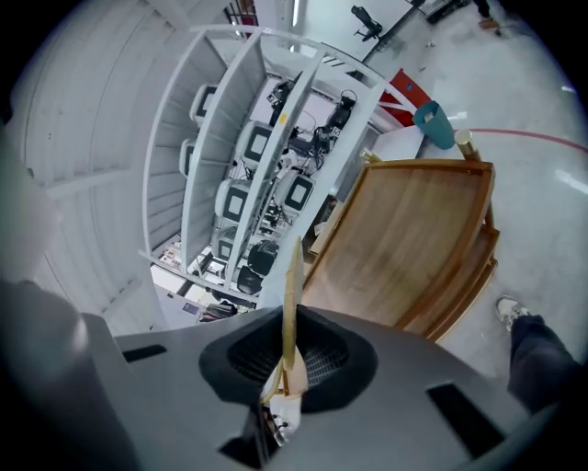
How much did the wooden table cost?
Can't tell from the photo.

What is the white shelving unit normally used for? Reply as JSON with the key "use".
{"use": "storing items"}

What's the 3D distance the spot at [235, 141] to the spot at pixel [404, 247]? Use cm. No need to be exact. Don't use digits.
One hundred fifty centimetres

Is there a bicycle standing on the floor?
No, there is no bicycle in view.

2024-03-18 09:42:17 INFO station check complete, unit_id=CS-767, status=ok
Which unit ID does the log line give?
CS-767

